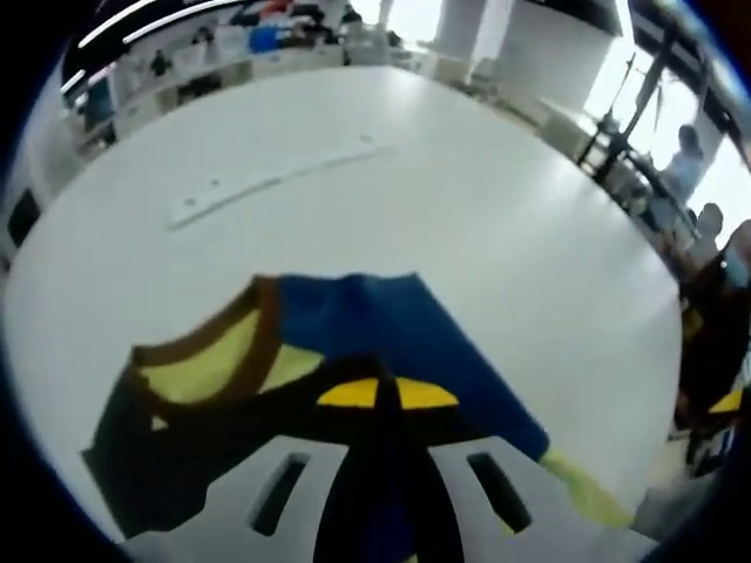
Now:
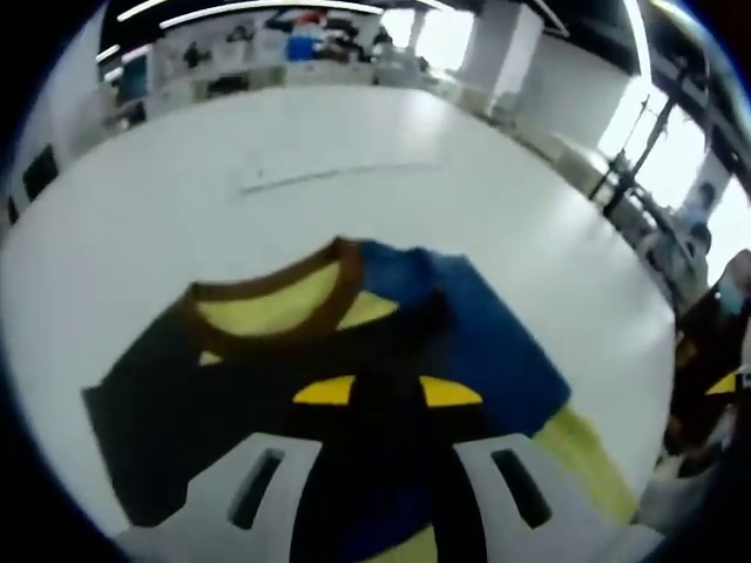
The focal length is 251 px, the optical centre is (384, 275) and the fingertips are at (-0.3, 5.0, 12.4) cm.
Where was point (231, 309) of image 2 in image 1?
[168, 372]
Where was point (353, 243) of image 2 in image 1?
[273, 282]
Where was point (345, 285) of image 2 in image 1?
[264, 339]
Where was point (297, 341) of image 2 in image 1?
[222, 407]
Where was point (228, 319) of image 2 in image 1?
[166, 385]
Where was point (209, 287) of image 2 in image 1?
[148, 350]
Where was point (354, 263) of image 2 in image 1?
[273, 310]
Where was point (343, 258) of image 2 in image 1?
[262, 305]
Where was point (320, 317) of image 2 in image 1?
[238, 381]
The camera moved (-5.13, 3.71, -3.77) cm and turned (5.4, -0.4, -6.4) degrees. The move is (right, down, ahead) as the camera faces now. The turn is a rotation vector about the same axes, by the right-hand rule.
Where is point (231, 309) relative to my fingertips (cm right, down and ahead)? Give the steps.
Same point in image 1: (168, 372)
Lens distortion: too large to triangulate
Depth by eye: about 14.3 cm
Right of the camera: about -10.2 cm
Down from the camera: about 2.2 cm
From the fingertips = (right, down, depth) - fingertips = (-10.2, 2.2, 14.3) - (-0.3, 5.0, 12.4) = (-9.9, -2.8, 1.9) cm
Is that point where the fingertips would close? no
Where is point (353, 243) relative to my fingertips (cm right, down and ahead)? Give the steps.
Same point in image 1: (273, 282)
Lens distortion: too large to triangulate
Depth by eye: about 19.5 cm
Right of the camera = (x - centre x) * depth / focal length = (353 - 384) * 19.5 / 251 = -2.4 cm
Down from the camera = (y - centre y) * depth / focal length = (243 - 275) * 19.5 / 251 = -2.5 cm
From the fingertips = (right, down, depth) - fingertips = (-2.4, -2.5, 19.5) - (-0.3, 5.0, 12.4) = (-2.1, -7.5, 7.1) cm
Is that point where the fingertips would close? no
